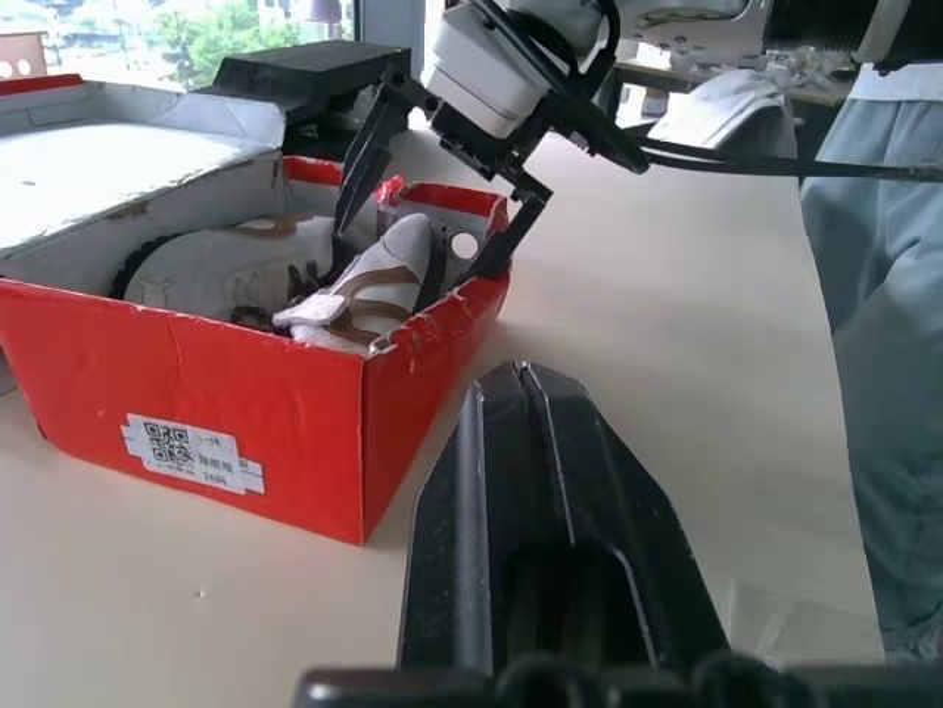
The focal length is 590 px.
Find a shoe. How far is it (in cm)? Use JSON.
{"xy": [217, 273], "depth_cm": 22.3}
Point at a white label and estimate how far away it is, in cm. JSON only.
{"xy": [181, 450], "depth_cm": 18.2}
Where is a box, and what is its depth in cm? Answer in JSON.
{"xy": [316, 431], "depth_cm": 16.2}
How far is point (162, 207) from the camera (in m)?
0.217
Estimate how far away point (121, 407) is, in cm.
17.7
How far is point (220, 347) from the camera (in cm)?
15.3
